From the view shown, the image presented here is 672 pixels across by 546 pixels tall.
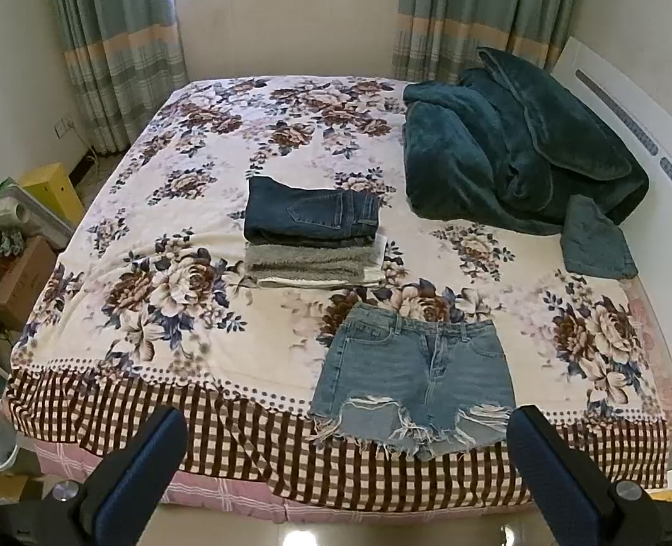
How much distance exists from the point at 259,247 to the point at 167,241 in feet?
1.085

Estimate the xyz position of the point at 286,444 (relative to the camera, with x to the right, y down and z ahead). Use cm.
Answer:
(-9.5, 32.6, 68.1)

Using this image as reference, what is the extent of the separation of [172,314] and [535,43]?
6.631ft

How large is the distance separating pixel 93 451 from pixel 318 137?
1.218m

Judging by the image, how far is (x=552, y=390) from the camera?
764mm

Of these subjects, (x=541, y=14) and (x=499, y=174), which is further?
(x=541, y=14)

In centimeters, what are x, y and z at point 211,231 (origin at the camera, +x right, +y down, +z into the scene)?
(-34.4, -11.7, 103.1)

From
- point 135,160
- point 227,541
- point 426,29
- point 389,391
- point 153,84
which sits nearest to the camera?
point 389,391

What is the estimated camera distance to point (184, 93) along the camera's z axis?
1.683m

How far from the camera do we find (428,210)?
3.596ft

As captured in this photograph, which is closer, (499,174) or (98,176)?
(499,174)

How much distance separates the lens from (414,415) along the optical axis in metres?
0.715

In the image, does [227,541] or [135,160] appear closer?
[227,541]

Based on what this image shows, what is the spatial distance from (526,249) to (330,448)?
31.37 inches

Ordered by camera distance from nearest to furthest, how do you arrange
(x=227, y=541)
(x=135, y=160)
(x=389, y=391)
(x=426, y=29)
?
(x=389, y=391) → (x=227, y=541) → (x=135, y=160) → (x=426, y=29)

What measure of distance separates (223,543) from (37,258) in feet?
4.715

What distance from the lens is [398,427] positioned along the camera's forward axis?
2.282ft

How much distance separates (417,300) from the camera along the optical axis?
921mm

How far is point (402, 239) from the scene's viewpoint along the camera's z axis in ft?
3.448

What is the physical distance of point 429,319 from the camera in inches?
34.87

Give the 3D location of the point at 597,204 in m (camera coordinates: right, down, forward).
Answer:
(0.837, -0.231, 1.025)

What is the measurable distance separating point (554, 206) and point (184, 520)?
1.494 m

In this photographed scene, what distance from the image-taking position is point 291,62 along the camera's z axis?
187.5 centimetres
